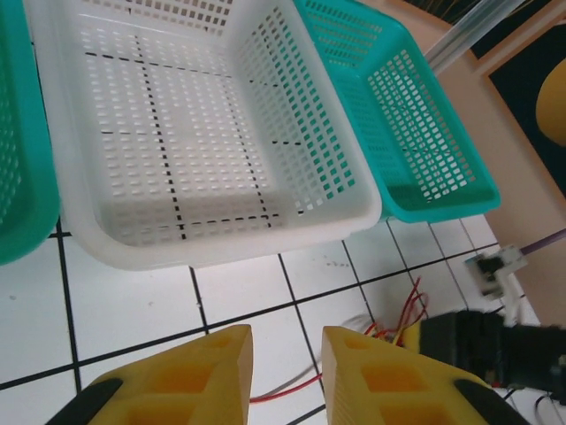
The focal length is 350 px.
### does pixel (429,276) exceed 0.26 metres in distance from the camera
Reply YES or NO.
YES

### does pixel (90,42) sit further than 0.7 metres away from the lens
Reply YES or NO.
NO

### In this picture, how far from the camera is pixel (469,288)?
About 0.541 metres

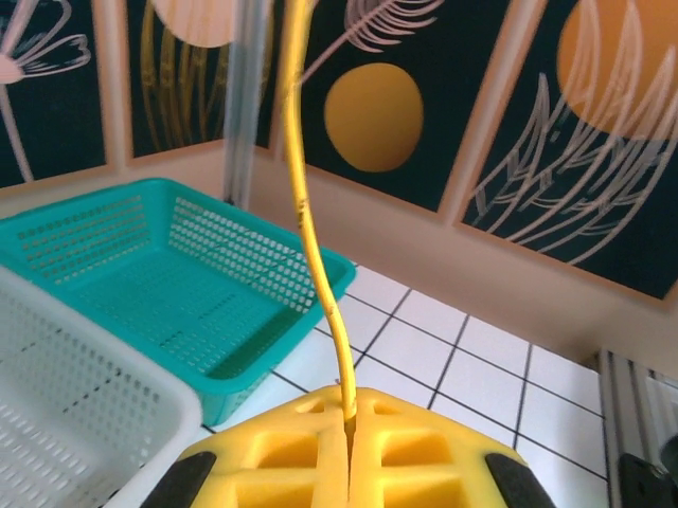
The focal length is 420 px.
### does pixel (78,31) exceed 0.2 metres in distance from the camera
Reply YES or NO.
YES

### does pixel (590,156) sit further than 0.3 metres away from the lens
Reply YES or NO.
YES

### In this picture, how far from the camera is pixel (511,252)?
About 0.676 metres

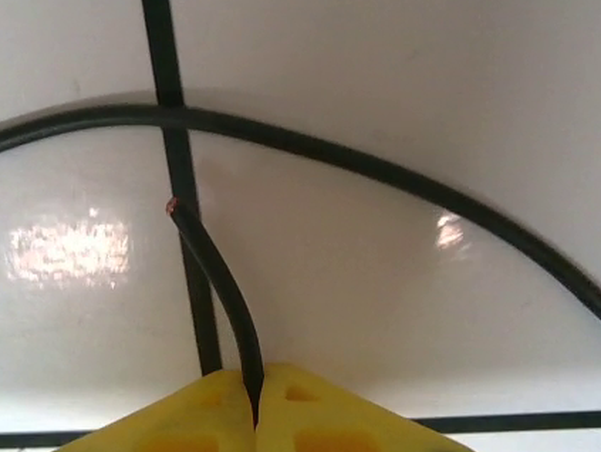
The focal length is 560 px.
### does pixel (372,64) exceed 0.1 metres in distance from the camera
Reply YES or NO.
NO

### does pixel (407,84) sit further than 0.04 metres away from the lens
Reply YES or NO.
YES

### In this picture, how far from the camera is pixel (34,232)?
About 0.086 metres

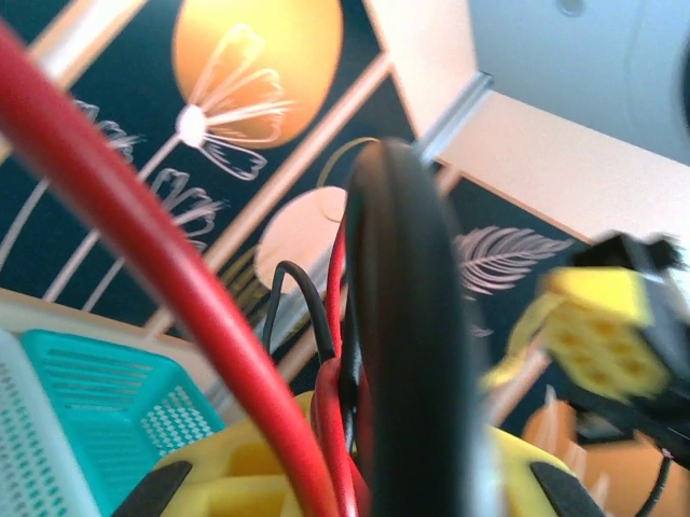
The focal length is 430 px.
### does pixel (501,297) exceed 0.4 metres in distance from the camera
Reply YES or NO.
YES

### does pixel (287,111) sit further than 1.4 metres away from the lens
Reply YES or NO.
NO

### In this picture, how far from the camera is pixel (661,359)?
About 0.190 metres

